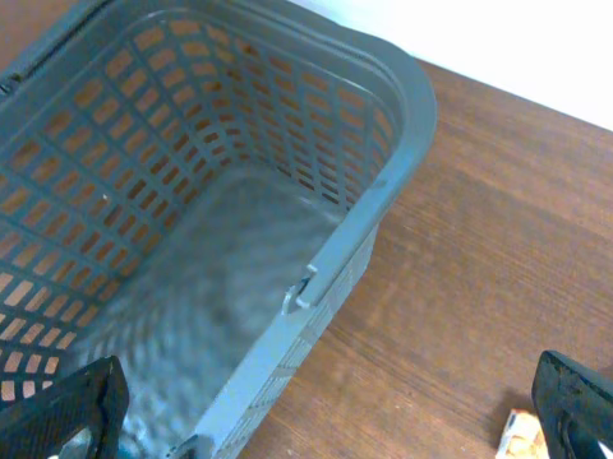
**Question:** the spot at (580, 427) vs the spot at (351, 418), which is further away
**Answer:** The spot at (351, 418)

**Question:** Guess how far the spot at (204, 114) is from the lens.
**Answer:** 18.4 inches

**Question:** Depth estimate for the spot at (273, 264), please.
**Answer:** 19.6 inches

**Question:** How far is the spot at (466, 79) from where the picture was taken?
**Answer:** 23.3 inches

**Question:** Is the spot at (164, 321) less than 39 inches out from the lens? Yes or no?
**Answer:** Yes

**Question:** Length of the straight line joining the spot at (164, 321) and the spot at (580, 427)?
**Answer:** 18.7 inches

